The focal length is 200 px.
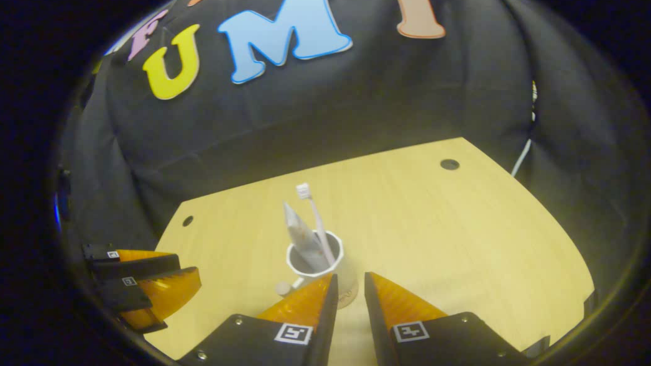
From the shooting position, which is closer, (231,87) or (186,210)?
(231,87)

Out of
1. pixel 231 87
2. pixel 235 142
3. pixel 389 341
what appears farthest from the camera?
pixel 235 142

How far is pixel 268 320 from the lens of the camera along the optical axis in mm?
77

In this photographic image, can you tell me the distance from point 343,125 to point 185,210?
31.18 inches

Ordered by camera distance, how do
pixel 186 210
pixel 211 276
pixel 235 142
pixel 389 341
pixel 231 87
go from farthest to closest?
pixel 186 210 > pixel 235 142 > pixel 231 87 > pixel 211 276 > pixel 389 341

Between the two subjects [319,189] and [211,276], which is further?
[319,189]

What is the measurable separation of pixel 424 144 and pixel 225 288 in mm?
736

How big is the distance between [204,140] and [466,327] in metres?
0.780

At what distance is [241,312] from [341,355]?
0.729 ft

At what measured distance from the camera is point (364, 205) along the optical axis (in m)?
0.465

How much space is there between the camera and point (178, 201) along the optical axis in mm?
840

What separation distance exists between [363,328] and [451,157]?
540mm

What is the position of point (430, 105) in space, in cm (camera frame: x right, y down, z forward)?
(30.2, -27.4, 51.5)

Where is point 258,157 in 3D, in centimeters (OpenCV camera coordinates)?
(-22.1, -10.0, 65.4)

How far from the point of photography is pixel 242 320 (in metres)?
0.068

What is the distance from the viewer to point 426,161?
53.3cm

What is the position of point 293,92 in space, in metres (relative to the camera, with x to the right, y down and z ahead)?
(-0.089, -0.278, 0.499)

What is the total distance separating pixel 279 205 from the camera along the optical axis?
57.0 cm

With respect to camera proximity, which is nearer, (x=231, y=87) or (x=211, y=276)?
(x=211, y=276)

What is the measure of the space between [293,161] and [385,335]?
0.634 m

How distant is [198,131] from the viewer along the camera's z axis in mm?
587

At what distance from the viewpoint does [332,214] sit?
0.473 meters

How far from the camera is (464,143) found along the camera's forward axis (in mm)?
556
